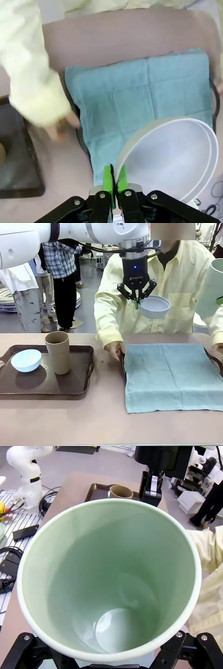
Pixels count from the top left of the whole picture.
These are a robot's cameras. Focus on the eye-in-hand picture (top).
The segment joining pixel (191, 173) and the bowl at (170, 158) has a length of 3.3 centimetres.
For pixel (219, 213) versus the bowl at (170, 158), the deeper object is pixel (219, 213).
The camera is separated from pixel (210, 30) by 44.1 centimetres.
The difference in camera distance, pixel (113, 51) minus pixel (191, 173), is 24.2 centimetres.
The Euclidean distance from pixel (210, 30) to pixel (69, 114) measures 50.2 centimetres.
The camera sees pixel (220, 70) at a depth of 46.5 centimetres.
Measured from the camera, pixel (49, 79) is 28.3 centimetres away.
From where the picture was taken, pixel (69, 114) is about 33.6 centimetres away.
